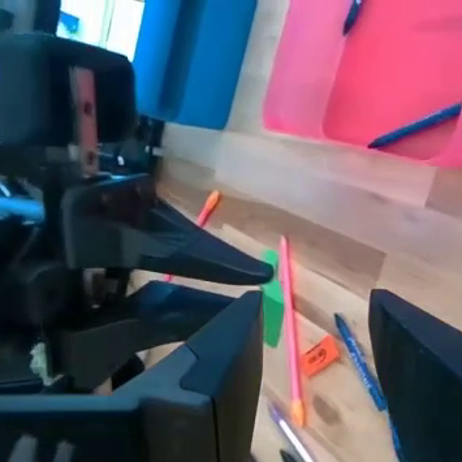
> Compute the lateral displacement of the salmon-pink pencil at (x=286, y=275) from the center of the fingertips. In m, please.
Best guess: 0.004 meters left.
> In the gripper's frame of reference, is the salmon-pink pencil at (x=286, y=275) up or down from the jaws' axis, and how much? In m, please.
You'd move 0.137 meters down.
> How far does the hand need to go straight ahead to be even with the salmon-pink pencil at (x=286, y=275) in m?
It's 0.300 meters.
